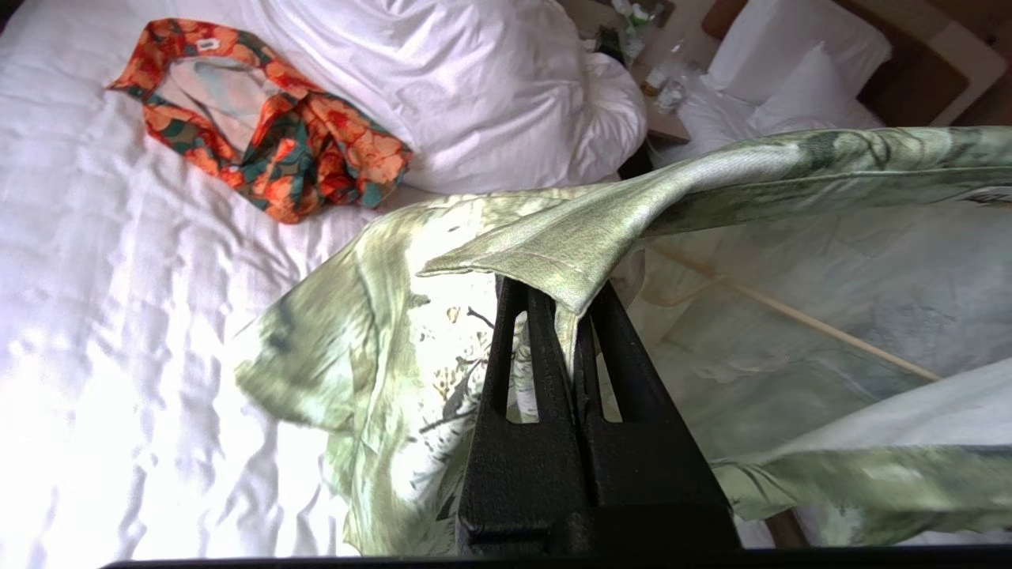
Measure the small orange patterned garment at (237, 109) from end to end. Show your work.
Real size: about 44.5 cm
Edge pixels: (138, 41), (377, 204)
Apparent size = sqrt((377 - 138)^2 + (204 - 41)^2) = 289 px
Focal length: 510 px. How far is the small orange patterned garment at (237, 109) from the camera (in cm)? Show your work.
Depth = focal length * real size / apparent size = 510 * 44.5 / 289 = 78.5 cm
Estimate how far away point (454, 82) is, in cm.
85.6
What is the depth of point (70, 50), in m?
0.802
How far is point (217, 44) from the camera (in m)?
0.800
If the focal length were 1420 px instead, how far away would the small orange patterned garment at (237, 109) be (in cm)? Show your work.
Depth = focal length * real size / apparent size = 1420 * 44.5 / 289 = 218.7 cm
